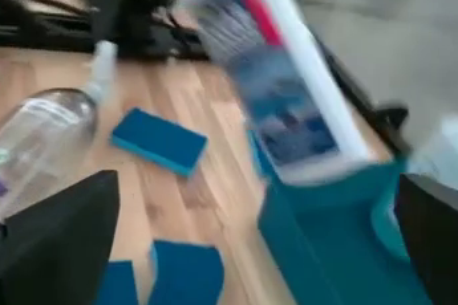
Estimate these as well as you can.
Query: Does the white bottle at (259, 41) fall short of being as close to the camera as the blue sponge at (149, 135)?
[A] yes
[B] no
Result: [B] no
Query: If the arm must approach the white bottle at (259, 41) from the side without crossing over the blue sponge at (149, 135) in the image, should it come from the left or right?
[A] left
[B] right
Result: [B] right
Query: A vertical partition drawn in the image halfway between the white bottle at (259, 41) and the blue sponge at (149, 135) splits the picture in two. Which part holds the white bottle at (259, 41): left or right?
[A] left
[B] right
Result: [B] right
